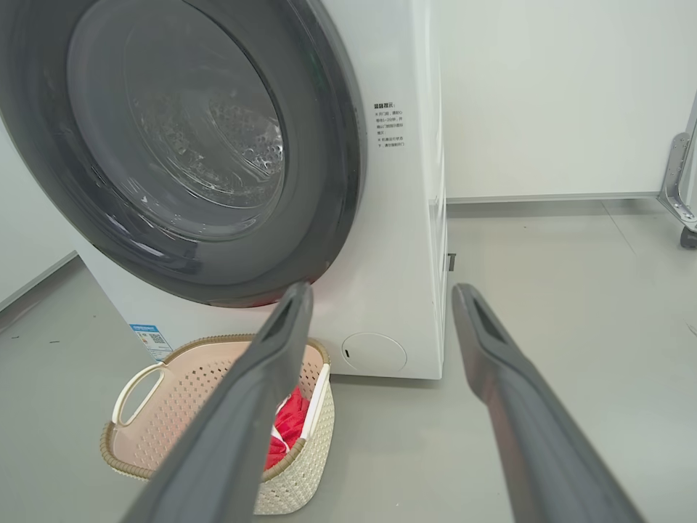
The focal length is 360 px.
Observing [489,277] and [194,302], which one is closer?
[194,302]

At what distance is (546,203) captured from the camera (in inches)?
41.44

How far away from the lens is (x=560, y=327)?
0.657m

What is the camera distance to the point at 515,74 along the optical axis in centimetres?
80.6

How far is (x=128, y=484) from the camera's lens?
553mm

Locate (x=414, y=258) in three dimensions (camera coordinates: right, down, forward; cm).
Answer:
(8.3, -0.3, 44.5)

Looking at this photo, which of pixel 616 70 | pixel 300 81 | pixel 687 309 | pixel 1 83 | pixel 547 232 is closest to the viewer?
pixel 300 81

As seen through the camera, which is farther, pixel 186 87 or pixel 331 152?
pixel 186 87

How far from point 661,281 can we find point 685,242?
0.176 metres

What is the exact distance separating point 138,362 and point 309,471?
534 millimetres

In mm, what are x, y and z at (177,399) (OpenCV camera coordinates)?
(-269, 218, 571)

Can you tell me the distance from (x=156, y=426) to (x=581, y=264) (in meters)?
0.895

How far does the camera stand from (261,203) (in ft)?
1.562

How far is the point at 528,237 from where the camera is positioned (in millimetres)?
920

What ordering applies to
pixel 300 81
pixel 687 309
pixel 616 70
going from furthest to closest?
1. pixel 616 70
2. pixel 687 309
3. pixel 300 81

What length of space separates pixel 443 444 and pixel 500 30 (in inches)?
33.27

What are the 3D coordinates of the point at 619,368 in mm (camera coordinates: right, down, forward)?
(449, 178, 561)

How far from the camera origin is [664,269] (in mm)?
729

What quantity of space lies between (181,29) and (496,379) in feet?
1.520

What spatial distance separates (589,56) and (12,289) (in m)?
1.560

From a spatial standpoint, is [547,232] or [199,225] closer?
[199,225]

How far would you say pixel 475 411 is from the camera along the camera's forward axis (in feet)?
1.782

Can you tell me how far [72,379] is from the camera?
2.566 feet
